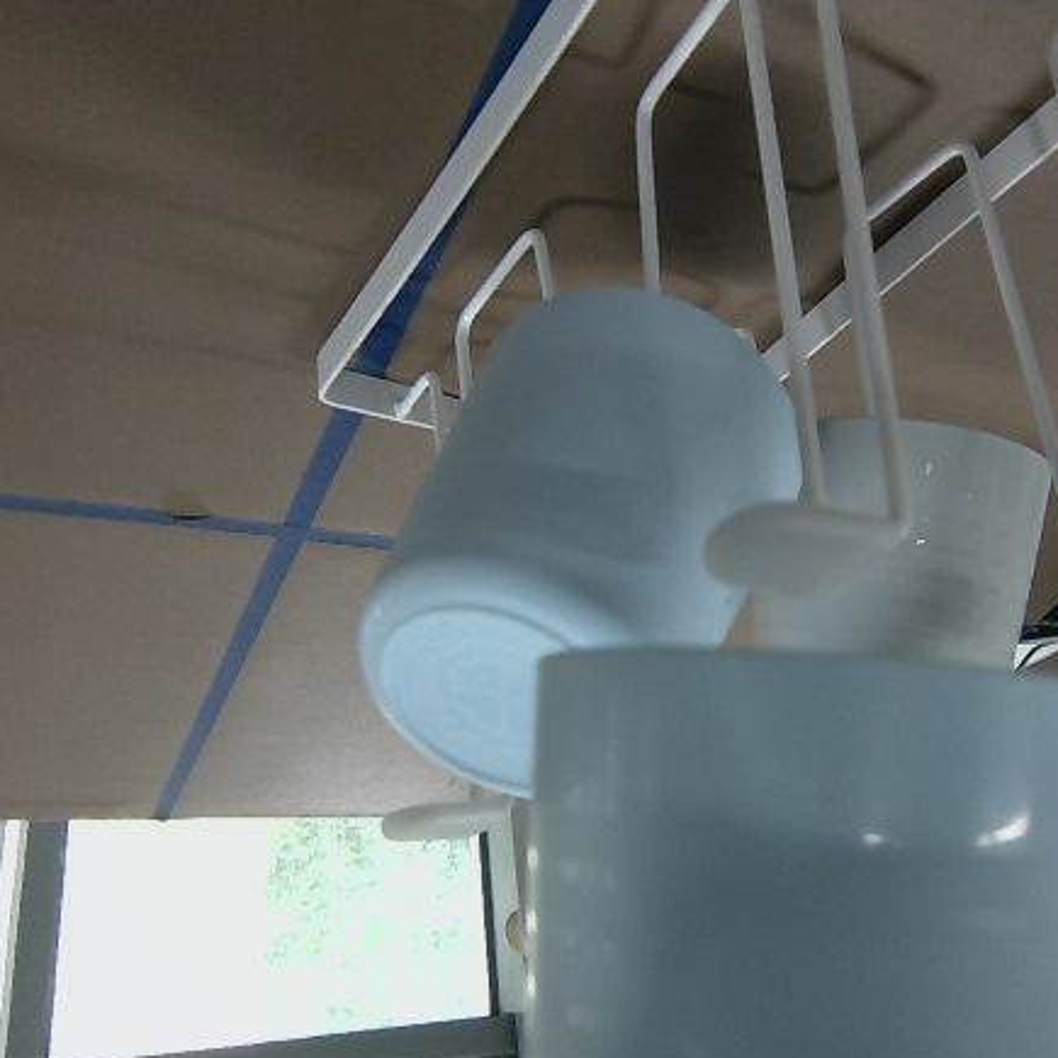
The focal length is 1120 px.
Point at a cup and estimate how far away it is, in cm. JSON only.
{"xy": [623, 424], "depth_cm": 19.9}
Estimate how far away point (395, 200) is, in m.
0.293
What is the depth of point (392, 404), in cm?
35.7
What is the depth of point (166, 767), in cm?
64.9
